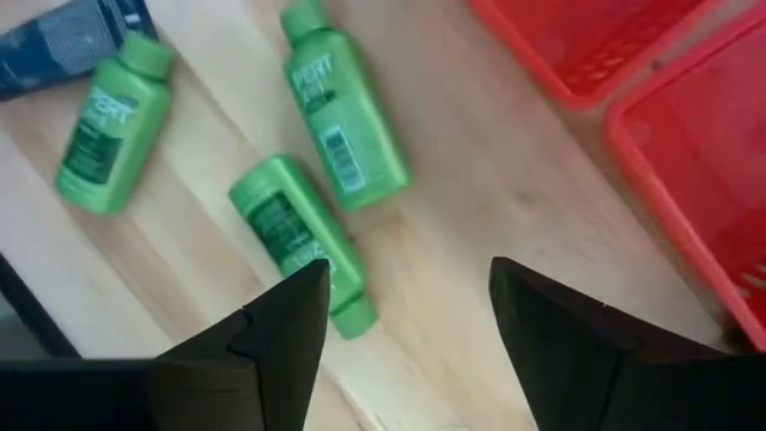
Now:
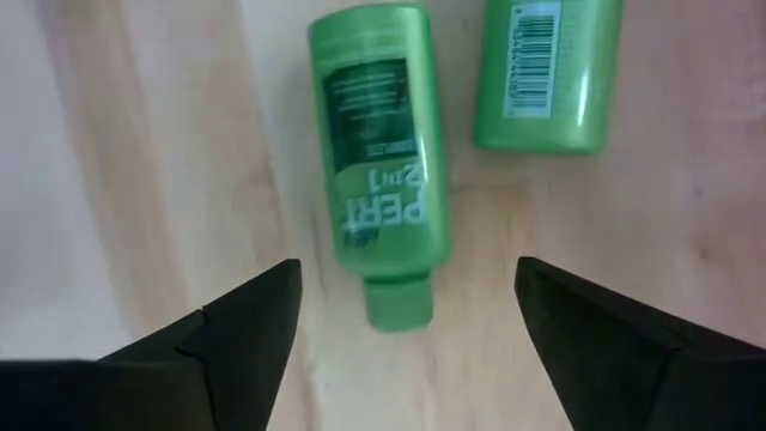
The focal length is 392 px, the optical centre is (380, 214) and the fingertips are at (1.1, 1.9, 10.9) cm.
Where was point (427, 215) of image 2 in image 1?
[338, 265]
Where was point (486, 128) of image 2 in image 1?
[345, 201]
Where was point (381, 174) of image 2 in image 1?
[300, 257]
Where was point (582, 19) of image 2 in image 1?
[356, 122]
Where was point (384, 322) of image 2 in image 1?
[350, 333]
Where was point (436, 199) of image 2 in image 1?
[340, 252]
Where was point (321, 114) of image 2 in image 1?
[256, 237]
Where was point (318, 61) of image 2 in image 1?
[242, 210]
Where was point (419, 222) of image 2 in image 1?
[334, 271]
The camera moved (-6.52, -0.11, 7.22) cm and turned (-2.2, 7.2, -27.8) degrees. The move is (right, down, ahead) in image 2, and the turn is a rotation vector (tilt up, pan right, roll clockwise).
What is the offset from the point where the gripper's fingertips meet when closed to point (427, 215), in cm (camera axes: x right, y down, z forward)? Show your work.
In image 1: (338, 265)
Lens distortion: small
With the camera's turn undone = (338, 265) rotated by (2.2, -7.2, 27.8) degrees = (273, 214)
Parallax in x = 273 - 427 = -154 px
Pixels from centre = 273 - 380 = -107 px
Depth = (focal length · move right - pixels from centre · move ahead) / parallax = (392 · (-6.52) - (-107) · 7.22) / (-154) = (-2555.84 - (-772.54)) / (-154) = -1783.3 / (-154) = 11.6 cm
Right of the camera = (x - centre x) · depth / focal length = (427 - 380) · 11.6 / 392 = 1.4 cm
Down from the camera = (y - centre y) · depth / focal length = (215 - 214) · 11.6 / 392 = 0.0 cm
Offset = (right, down, depth) - fingertips = (1.4, 0.0, 11.6) - (1.1, 1.9, 10.9) = (0.3, -1.9, 0.7) cm
Would the fingertips close on that exact spot? maybe
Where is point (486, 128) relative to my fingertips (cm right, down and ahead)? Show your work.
In image 1: (345, 201)
Lens distortion: small
With the camera's turn undone = (345, 201) rotated by (2.2, -7.2, 27.8) degrees = (310, 159)
Parallax in x = 310 - 486 = -176 px
Pixels from centre = 310 - 380 = -70 px
Depth = (focal length · move right - pixels from centre · move ahead) / parallax = (392 · (-6.52) - (-70) · 7.22) / (-176) = (-2555.84 - (-505.4)) / (-176) = -2050.44 / (-176) = 11.7 cm
Right of the camera = (x - centre x) · depth / focal length = (486 - 380) · 11.7 / 392 = 3.2 cm
Down from the camera = (y - centre y) · depth / focal length = (128 - 214) · 11.7 / 392 = -2.6 cm
Offset = (right, down, depth) - fingertips = (3.2, -2.6, 11.7) - (1.1, 1.9, 10.9) = (2.1, -4.5, 0.8) cm
Would the fingertips close on that exact spot? no
